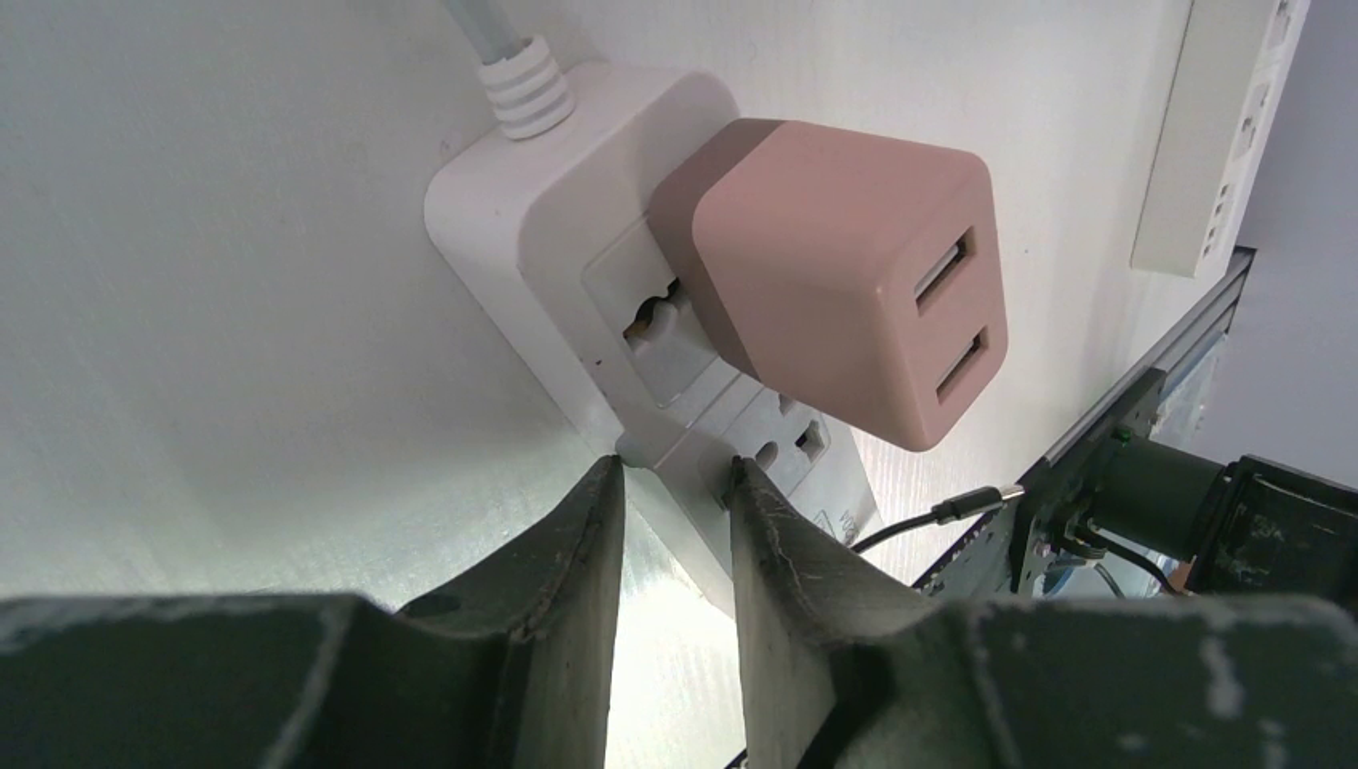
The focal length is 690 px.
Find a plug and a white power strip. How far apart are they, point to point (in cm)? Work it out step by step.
Plug: at (822, 225), depth ~ 8.5 cm
White power strip: at (535, 204), depth ~ 9.5 cm
Gap across the image ~ 3.8 cm
Depth gap = 9.5 - 8.5 = 1.0 cm
Distance = sqrt(gap across the image**2 + depth gap**2) = sqrt(3.8**2 + 1.0**2) = 3.9 cm
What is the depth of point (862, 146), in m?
0.09
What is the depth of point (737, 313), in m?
0.11
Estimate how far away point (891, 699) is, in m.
0.04
